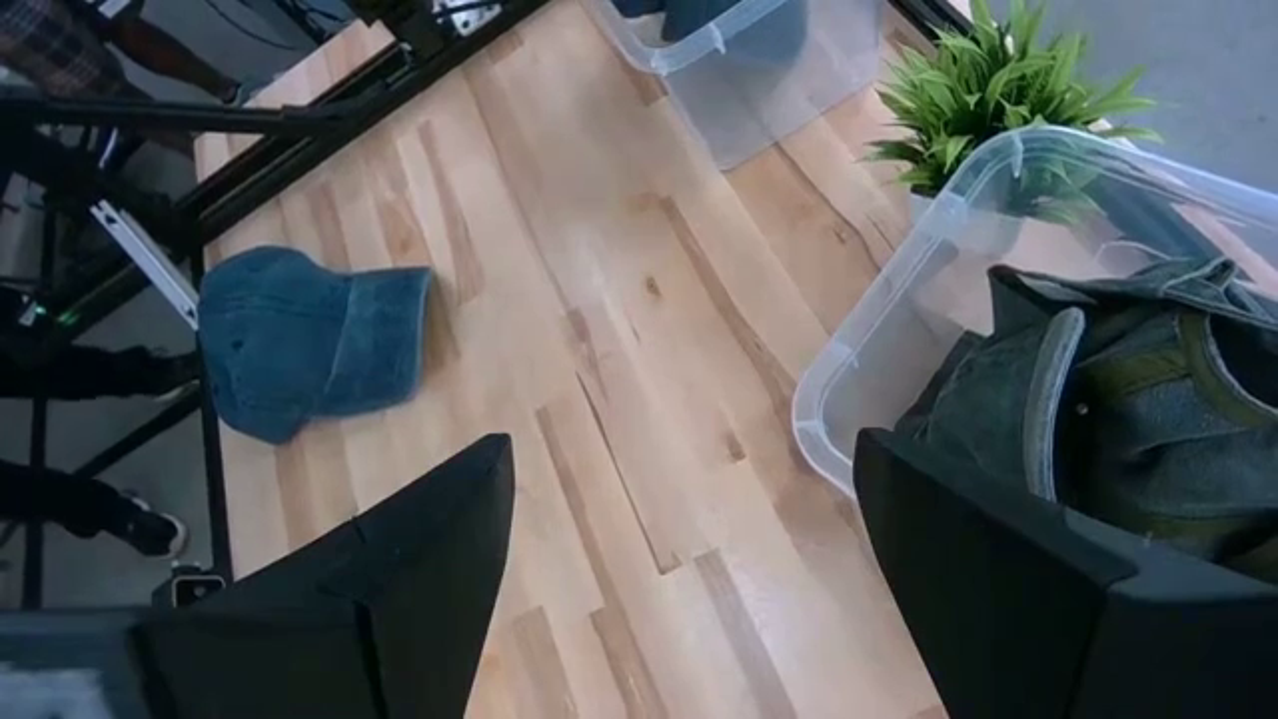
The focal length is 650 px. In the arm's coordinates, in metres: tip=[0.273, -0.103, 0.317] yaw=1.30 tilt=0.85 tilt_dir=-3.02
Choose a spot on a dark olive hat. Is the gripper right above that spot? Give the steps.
Dark olive hat: at (1079, 402)
Going straight down, the gripper lands at: (869, 591)
Error right in the image ≈ 0.106 m
Error up in the image ≈ 0.069 m
Image right, in the arm's axes = (cos(yaw), sin(yaw)) = (cos(1.30), sin(1.30)) = (0.267, 0.964)
Image up, in the arm's axes = (-sin(yaw), cos(yaw)) = (-0.964, 0.267)
Move = error right * image right + error up * image up = 0.106 * (0.267, 0.964) + 0.069 * (-0.964, 0.267) = (-0.038, 0.121) m
Target = tip + move = (0.273, -0.103) + (-0.038, 0.121) = (0.235, 0.018) m
Distance to move = sqrt((-0.038)^2 + 0.121^2) = 0.127 m
Lined up (within 0.02 m)? 0.127 >= 0.02, so no
